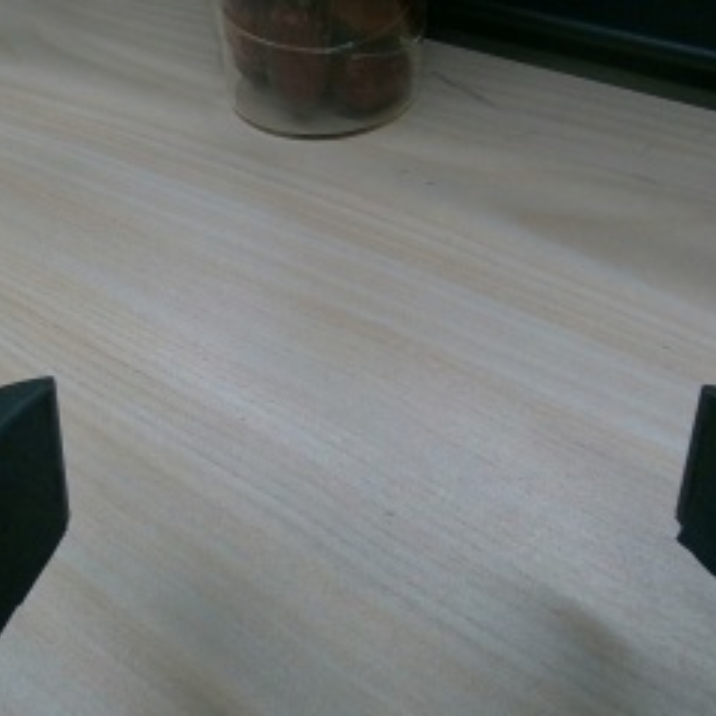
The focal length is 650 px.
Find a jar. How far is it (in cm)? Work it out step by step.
Pixel: (320, 55)
Edges: (225, 68), (419, 68)
Span in pixels = 419 − 225 = 194 px
Real span ≈ 6.1 cm
Distance = focal length × real span ÷ span in pixels = 650 × 6.1 ÷ 194 = 20.4 cm
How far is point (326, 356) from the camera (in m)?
0.148
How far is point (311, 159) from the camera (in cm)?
19.7
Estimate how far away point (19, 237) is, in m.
0.182
